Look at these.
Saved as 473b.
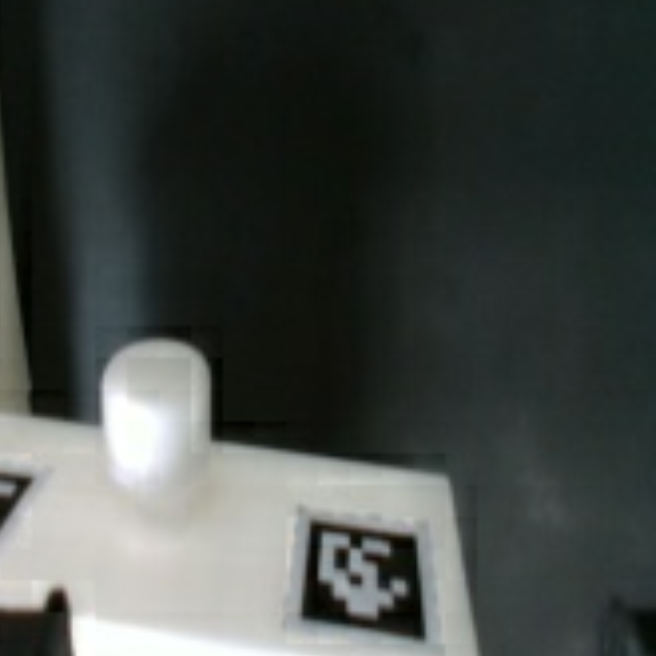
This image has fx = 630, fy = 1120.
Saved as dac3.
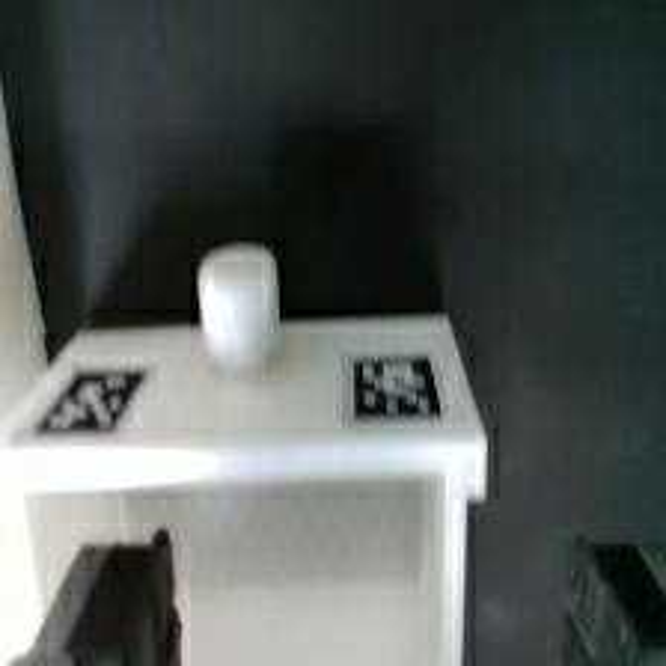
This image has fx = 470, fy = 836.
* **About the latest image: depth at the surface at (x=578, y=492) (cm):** 15.4
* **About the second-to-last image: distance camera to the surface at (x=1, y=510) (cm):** 11.5
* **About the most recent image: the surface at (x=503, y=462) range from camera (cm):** 15.3
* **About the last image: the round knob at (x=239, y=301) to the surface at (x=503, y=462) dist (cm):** 9.1
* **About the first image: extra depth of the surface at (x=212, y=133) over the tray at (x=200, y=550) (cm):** 5.7
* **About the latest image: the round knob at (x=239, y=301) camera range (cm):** 11.5
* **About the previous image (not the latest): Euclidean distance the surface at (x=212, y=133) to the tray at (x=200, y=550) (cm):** 7.8
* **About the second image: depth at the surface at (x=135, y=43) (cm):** 12.9
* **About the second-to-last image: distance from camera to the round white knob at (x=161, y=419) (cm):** 10.2
